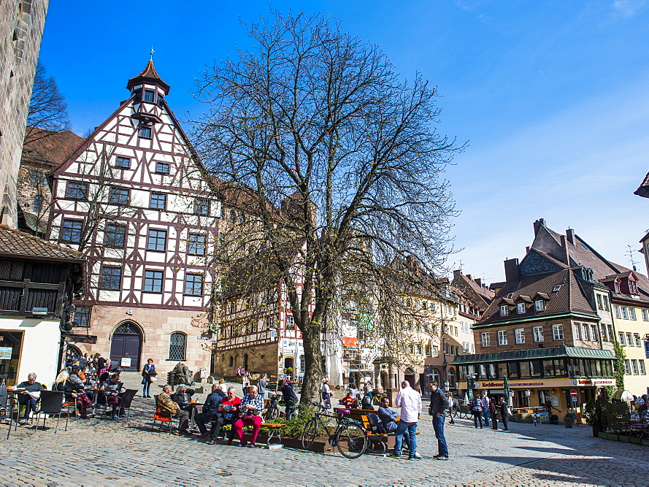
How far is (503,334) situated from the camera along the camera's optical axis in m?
49.2

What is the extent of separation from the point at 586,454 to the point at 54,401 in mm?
13615

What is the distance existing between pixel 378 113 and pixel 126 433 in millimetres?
10922

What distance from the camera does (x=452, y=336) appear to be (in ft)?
188

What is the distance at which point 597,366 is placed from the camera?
4377 cm

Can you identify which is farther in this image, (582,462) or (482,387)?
(482,387)

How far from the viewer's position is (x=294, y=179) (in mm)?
15970

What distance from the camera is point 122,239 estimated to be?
3264cm

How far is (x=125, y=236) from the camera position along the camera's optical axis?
32731 millimetres

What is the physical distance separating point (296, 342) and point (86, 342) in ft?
37.2

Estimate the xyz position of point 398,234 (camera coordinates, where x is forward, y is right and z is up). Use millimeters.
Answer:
(15569, 2090, 249)

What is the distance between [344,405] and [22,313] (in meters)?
11.3

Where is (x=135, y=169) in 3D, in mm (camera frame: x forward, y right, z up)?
(33822, -11539, 4547)

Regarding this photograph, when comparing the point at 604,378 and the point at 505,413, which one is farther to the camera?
the point at 604,378

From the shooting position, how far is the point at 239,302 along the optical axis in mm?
18832

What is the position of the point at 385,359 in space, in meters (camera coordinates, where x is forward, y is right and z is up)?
(15.28, 1.68, -3.23)

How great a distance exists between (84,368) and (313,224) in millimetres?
12354

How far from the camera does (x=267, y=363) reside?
1448 inches

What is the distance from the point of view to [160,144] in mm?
34863

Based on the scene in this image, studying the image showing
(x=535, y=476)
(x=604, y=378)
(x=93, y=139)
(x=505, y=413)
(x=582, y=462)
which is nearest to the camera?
(x=535, y=476)

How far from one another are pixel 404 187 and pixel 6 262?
1215cm

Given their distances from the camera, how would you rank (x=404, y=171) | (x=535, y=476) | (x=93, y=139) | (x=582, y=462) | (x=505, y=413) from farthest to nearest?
(x=93, y=139) > (x=505, y=413) > (x=404, y=171) > (x=582, y=462) > (x=535, y=476)

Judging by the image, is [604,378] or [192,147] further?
[604,378]
